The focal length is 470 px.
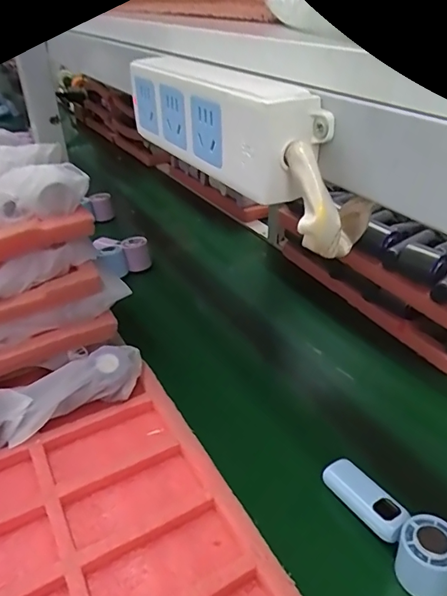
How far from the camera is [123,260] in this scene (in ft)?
3.22

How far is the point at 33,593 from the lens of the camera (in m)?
0.42

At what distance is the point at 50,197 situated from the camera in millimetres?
608

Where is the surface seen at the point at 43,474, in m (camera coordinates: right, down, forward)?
(-0.206, 0.202, 0.538)

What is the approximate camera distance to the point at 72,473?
54.6cm

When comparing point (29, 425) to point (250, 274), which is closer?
point (29, 425)

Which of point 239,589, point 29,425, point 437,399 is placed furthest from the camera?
point 437,399

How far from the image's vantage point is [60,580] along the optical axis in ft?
1.42

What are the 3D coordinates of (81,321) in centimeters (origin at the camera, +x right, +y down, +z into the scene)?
(-20.1, 3.4, 66.1)

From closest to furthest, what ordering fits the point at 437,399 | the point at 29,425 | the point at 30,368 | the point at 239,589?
the point at 239,589
the point at 29,425
the point at 30,368
the point at 437,399

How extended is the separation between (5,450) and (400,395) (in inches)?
24.76

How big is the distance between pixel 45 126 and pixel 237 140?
0.58m

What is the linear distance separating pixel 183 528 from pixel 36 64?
0.65 m

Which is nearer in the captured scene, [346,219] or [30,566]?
[346,219]

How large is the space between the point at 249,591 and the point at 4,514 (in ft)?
0.85

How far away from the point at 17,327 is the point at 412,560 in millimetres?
521

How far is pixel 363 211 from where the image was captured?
252 mm

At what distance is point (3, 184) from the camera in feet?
1.97

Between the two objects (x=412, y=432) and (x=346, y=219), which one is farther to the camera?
(x=412, y=432)

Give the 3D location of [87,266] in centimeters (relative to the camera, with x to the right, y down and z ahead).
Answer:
(-18.7, -4.3, 64.2)

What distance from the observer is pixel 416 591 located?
44.6 cm

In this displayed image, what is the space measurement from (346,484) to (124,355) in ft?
1.05

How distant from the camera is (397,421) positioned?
2.736ft
